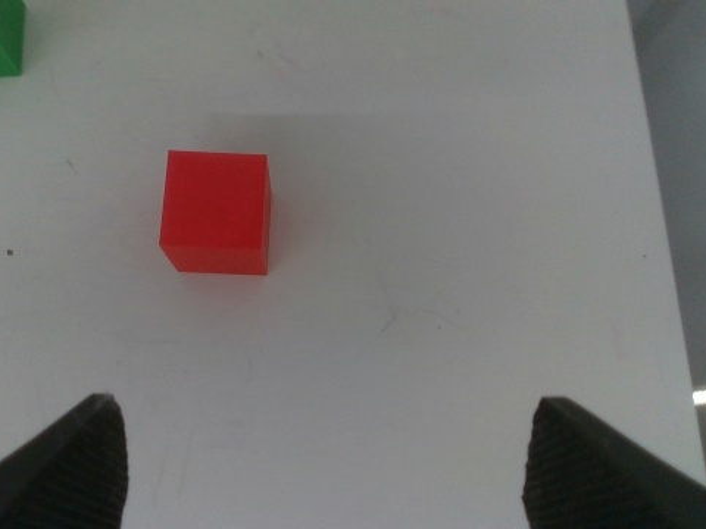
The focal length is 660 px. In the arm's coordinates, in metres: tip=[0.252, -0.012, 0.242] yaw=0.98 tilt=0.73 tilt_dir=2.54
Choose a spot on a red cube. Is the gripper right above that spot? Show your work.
Red cube: pixel (215, 204)
Spot straight below the gripper: (300, 501)
Gap right in the image ≈ -0.042 m
Gap up in the image ≈ 0.133 m
Image right, in the arm's axes = (cos(yaw), sin(yaw)) = (cos(0.98), sin(0.98)) = (0.557, 0.830)
Image up, in the arm's axes = (-sin(yaw), cos(yaw)) = (-0.830, 0.557)
Move = gap right × image right + gap up × image up = -0.042 × (0.557, 0.830) + 0.133 × (-0.830, 0.557) = (-0.134, 0.039) m
Goal = tip + move = (0.252, -0.012) + (-0.134, 0.039) = (0.118, 0.027) m
Distance to move = √((-0.134)² + 0.039²) = 0.140 m
Lined up (within 0.02 m)? 0.140 ≥ 0.02, so no
